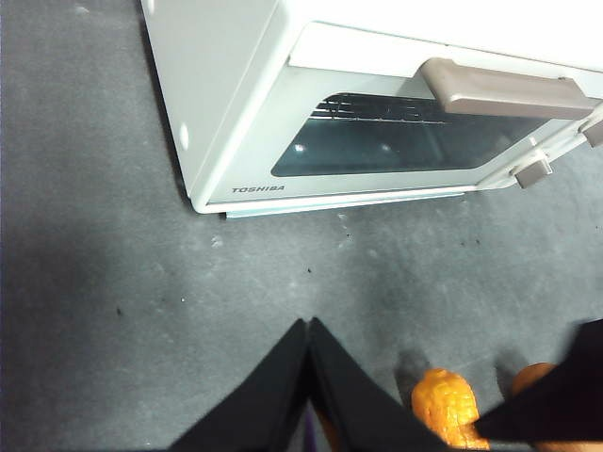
Q: relative position of the corn cob at (443,407) wrt fingertips in gripper coords
Measure in mm. Return JSON. Use signs: + is right and up and forward.
A: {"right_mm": 97, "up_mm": -162, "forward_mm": 143}
